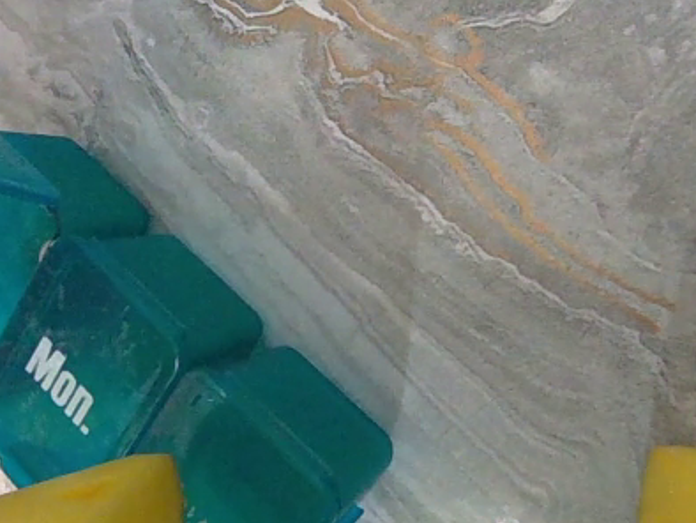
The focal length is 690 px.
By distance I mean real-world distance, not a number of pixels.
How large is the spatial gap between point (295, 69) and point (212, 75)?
16 millimetres

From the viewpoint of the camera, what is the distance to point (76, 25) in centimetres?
13.0

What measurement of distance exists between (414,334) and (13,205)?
63mm

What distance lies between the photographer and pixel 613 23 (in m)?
0.09

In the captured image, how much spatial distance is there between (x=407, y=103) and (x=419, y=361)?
0.129 feet

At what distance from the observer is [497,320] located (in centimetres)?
10.0

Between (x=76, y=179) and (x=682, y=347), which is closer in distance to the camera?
(x=682, y=347)

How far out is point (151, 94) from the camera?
12.4cm

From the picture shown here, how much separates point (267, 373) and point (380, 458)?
0.02m

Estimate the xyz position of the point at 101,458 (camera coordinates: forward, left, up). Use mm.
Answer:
(103, 35, -28)

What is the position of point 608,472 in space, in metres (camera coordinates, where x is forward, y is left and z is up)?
(0.095, -0.036, -0.030)

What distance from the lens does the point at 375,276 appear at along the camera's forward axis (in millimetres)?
108

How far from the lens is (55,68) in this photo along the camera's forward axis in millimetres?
133

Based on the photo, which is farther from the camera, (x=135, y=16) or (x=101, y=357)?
(x=135, y=16)

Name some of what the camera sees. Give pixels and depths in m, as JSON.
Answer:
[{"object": "marble table", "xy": [583, 60], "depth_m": 0.091}]

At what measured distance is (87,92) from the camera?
130 millimetres

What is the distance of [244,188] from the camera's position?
117 millimetres
